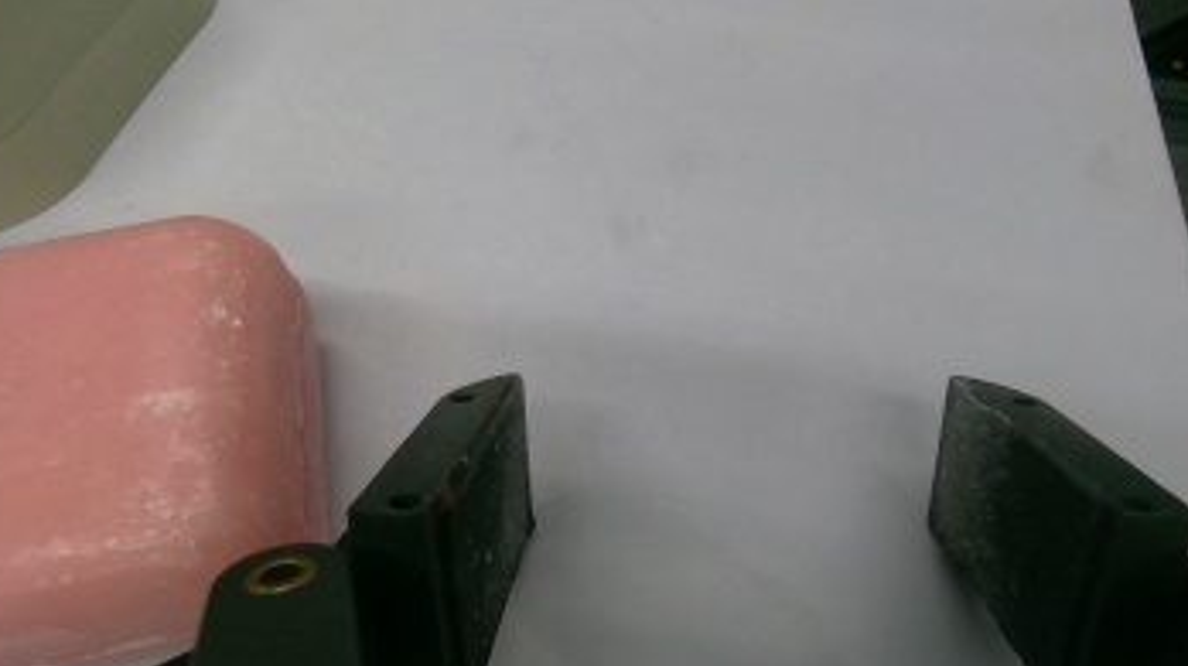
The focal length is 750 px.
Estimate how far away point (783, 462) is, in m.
0.113
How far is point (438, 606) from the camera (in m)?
0.065
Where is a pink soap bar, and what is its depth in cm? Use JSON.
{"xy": [138, 473], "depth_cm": 7.9}
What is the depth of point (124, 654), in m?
0.087
